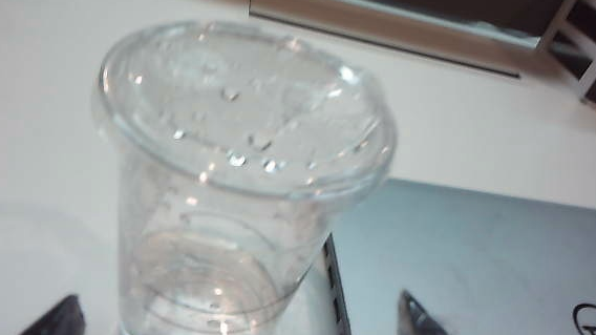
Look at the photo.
How far should the hand move laterally to line up with the laptop?
(A) left 149 mm (B) right 149 mm
Answer: (B) right 149 mm
find the forward offset of the laptop from the fingertips along the approach axis
(A) 33 mm (B) 71 mm (C) 324 mm (D) 151 mm
Answer: (D) 151 mm
